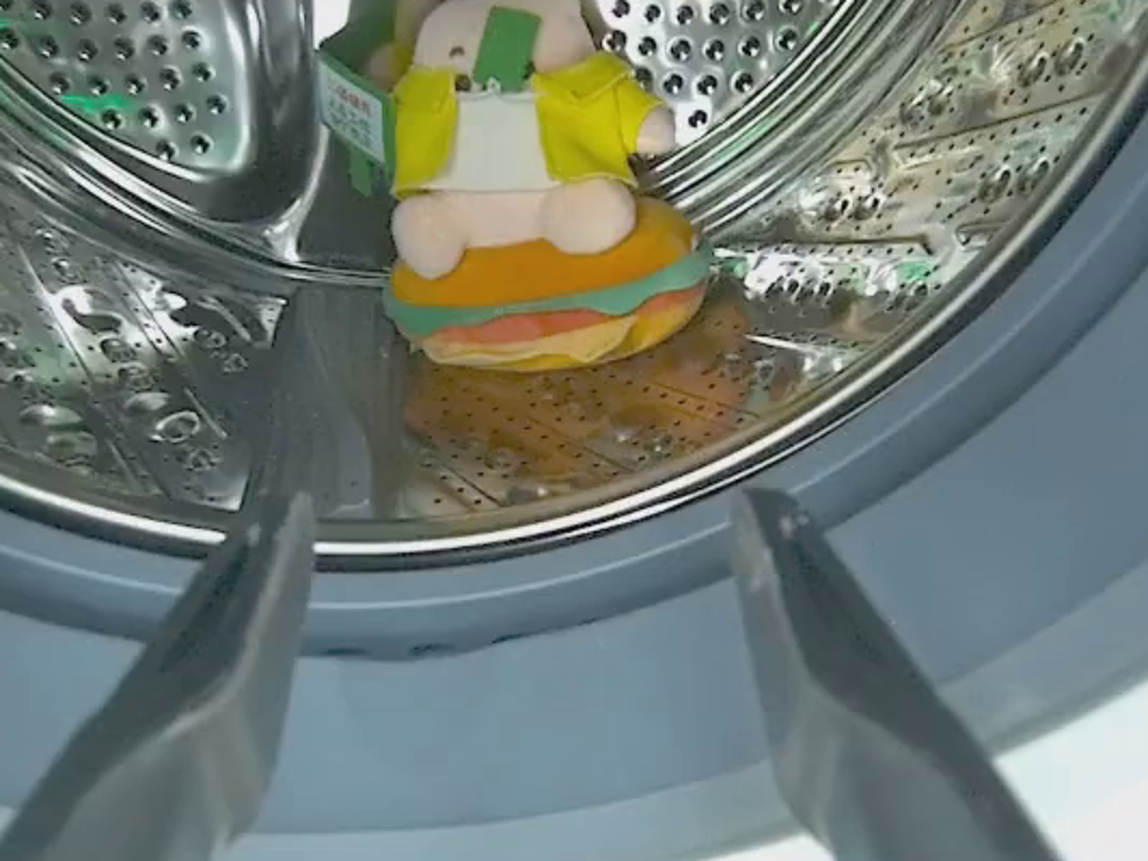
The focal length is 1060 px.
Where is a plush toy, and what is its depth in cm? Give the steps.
Position in the image: (547, 279)
Opposite edges: (395, 193), (671, 122)
Span in the image = √((671 − 395)² + (193 − 122)²) = 285 px
Physical span ≈ 12.2 cm
Depth = focal length × physical span ÷ span in the image = 1060 × 12.2 ÷ 285 = 45.4 cm
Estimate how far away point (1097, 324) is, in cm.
17.2
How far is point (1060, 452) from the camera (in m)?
0.17
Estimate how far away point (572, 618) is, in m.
0.23
